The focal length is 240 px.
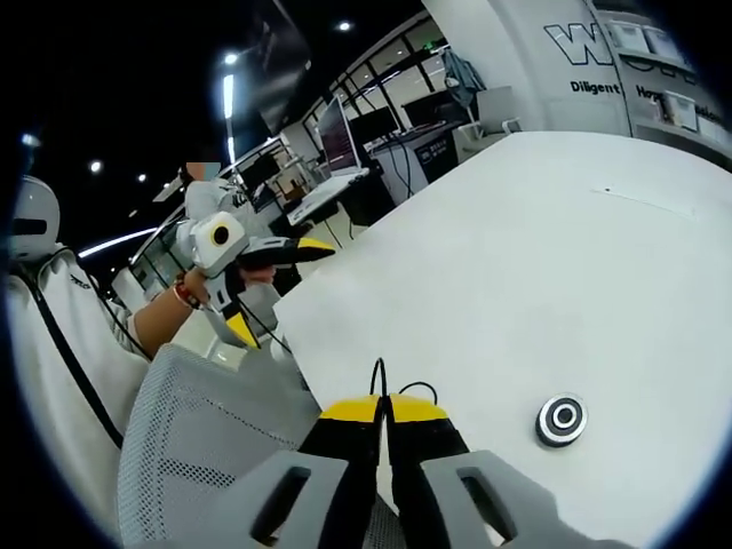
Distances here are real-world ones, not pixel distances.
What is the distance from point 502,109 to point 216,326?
2.66m

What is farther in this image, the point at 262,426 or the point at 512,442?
the point at 262,426

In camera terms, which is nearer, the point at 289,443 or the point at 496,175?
the point at 289,443

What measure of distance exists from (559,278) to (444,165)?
7.160 feet

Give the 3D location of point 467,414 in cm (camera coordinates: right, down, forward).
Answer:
(7.8, 11.6, 17.7)

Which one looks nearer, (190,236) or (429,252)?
(190,236)

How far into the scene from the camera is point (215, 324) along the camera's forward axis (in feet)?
3.10

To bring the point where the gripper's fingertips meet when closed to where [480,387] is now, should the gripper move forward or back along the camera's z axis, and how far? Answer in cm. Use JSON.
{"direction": "forward", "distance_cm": 6.5}

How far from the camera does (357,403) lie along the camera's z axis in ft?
0.29

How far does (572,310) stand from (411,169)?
209.4 centimetres

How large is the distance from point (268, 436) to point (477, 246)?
0.37 meters

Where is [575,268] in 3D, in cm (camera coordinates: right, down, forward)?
(24.4, -1.6, 22.3)

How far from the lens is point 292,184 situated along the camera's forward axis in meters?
4.40

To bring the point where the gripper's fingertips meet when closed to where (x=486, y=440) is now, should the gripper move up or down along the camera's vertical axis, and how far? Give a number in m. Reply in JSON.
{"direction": "down", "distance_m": 0.067}

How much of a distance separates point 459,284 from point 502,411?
17.7 cm

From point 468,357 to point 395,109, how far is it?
4442 mm

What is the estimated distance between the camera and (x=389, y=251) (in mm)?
459

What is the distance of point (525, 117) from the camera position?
145.6 cm

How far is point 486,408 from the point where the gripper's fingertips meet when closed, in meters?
0.11

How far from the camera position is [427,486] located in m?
0.05

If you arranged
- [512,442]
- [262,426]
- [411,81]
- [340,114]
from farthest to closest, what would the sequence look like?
[411,81] → [340,114] → [262,426] → [512,442]

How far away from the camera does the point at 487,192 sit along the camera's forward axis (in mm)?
468

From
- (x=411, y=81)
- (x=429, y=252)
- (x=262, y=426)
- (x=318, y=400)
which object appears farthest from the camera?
(x=411, y=81)

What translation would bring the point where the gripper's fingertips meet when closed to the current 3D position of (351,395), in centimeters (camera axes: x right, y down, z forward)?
(-3.2, 6.5, 12.3)

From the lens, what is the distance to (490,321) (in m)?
0.24

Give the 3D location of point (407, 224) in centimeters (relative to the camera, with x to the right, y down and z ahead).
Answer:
(6.8, -12.3, 51.5)

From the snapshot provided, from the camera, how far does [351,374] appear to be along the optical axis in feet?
0.89
